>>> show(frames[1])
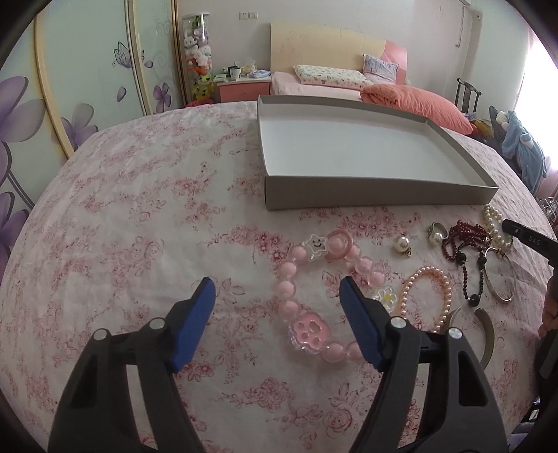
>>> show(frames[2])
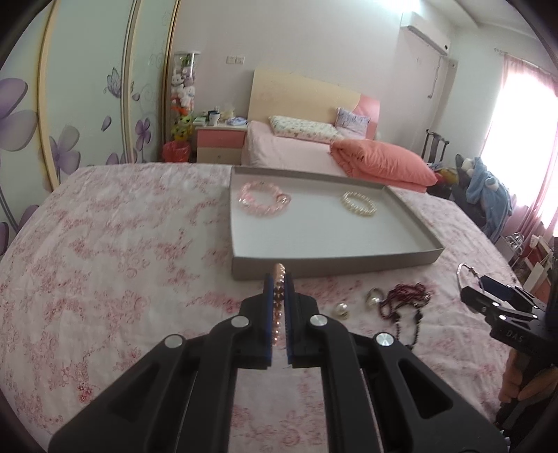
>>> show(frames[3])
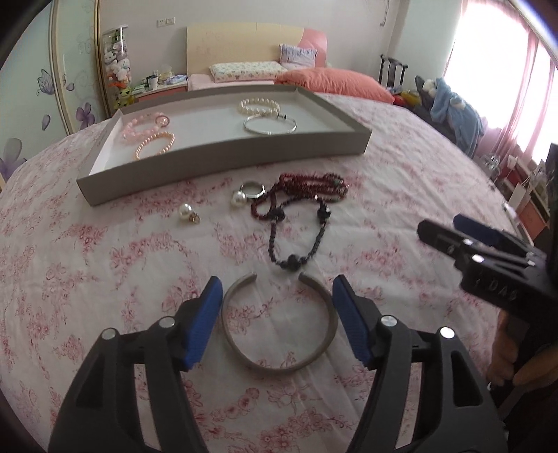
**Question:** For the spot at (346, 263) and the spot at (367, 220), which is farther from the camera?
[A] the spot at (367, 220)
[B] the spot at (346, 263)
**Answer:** A

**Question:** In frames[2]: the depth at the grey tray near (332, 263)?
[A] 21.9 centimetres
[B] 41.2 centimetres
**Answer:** A

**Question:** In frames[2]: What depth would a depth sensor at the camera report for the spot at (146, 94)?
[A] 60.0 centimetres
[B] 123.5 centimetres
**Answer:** B

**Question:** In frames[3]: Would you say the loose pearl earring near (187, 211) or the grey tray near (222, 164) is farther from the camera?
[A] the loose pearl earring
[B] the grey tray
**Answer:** B

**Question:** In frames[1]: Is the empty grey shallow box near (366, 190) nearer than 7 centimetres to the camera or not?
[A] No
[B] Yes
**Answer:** A

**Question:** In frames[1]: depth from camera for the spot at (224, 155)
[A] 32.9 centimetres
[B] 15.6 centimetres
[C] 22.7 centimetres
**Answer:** C

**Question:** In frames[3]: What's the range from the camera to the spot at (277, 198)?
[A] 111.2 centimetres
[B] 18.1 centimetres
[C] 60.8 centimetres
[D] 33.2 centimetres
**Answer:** B

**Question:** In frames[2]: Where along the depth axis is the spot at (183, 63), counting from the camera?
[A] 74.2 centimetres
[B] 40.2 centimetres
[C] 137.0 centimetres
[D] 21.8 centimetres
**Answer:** C

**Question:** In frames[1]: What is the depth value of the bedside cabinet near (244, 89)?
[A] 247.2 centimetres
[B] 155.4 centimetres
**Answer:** B

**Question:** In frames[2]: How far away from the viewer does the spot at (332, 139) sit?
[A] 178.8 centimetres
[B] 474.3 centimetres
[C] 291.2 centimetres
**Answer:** A

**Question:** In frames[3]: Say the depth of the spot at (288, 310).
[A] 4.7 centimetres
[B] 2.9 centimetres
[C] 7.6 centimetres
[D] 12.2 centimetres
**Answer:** D

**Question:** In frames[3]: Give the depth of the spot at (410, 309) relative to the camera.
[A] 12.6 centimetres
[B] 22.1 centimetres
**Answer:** A

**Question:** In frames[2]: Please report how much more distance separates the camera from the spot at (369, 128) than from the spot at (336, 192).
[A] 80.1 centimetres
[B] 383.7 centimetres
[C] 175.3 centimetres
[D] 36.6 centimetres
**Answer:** C

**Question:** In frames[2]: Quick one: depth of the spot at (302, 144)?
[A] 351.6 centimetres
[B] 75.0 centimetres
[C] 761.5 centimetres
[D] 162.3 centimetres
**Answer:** D

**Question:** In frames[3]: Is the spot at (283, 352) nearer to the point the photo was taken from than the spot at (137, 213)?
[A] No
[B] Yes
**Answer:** B

